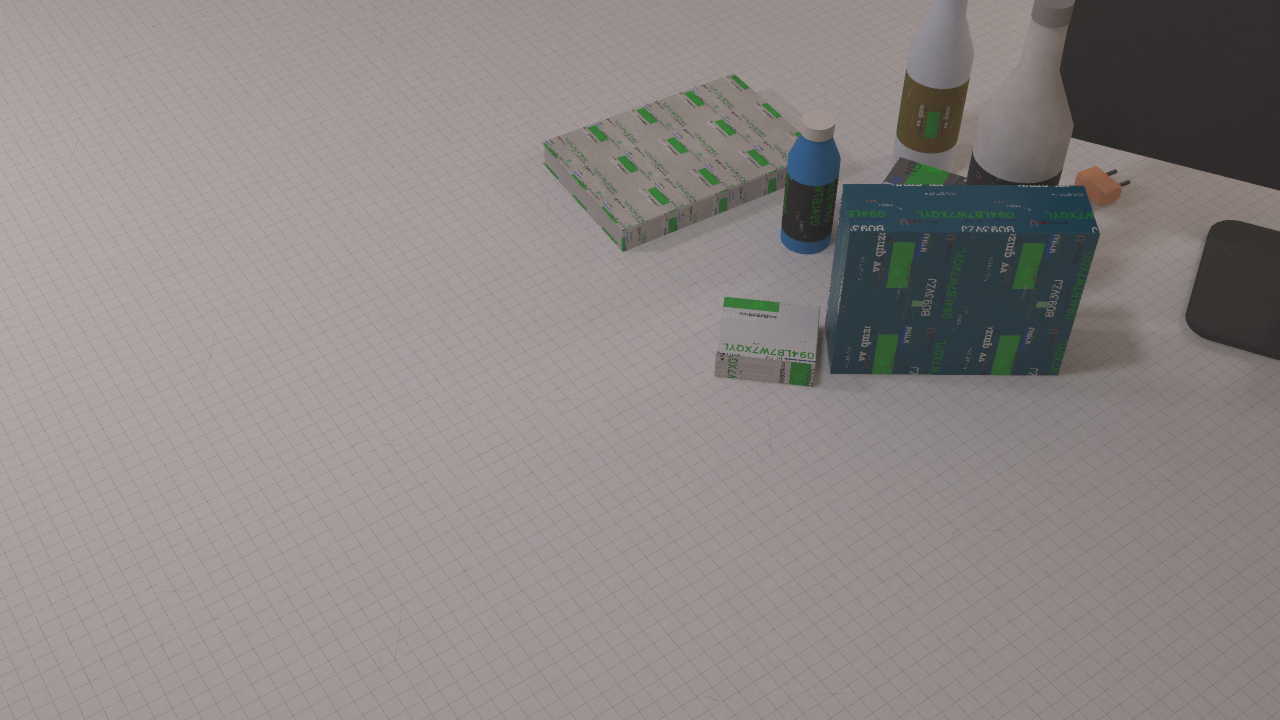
the box @ column 767, row 341 observed depth (metres)	1.2
the book @ column 674, row 160 observed depth (metres)	1.4
the bottle @ column 811, row 185 observed depth (metres)	1.3
the surface at column 831, row 235 observed depth (metres)	1.4
the surface at column 952, row 69 observed depth (metres)	1.3
the surface at column 1181, row 93 observed depth (metres)	1.2
